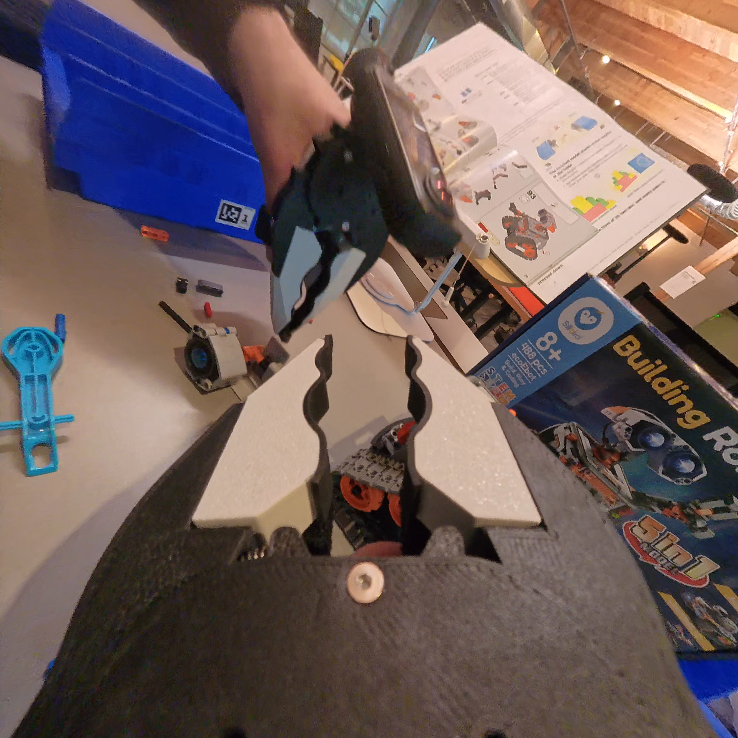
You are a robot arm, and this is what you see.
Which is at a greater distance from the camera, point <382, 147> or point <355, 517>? point <355, 517>
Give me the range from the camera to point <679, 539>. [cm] 27.0
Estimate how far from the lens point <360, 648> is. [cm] 4.3
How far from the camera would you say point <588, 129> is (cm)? 44.0
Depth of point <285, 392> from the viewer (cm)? 9.7
